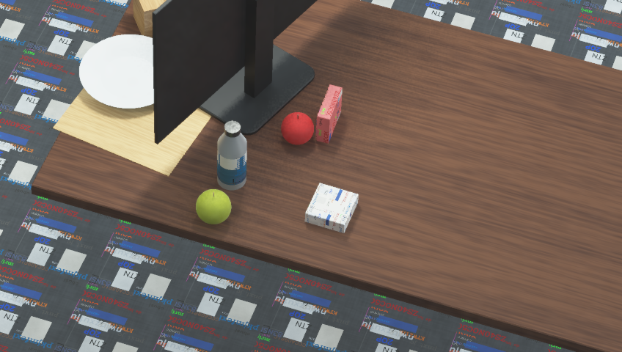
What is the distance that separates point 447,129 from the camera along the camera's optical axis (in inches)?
204.56

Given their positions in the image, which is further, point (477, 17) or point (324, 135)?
point (477, 17)

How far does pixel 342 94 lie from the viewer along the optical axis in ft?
17.206

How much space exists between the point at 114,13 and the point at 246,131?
1.399 m

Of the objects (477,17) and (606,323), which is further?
(477,17)

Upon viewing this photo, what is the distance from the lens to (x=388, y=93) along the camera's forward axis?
5.251 m

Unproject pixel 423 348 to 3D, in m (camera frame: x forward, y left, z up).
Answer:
(5.864, -0.244, -0.375)

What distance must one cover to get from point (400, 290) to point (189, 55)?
579 mm

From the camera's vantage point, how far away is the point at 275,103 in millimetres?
5209

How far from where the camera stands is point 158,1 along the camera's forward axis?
527.1 centimetres

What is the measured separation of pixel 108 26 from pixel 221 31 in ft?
4.833

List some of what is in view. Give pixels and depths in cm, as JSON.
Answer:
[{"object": "plate", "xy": [119, 71], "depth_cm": 525.7}, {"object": "box", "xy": [331, 207], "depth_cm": 502.6}]

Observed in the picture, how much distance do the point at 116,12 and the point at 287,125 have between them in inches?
57.21

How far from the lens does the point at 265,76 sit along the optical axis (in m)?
5.206

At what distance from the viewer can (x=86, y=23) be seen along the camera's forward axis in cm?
645.5

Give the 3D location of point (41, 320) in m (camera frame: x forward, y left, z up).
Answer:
(5.878, 0.586, -0.315)

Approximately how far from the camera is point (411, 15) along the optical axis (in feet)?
17.682
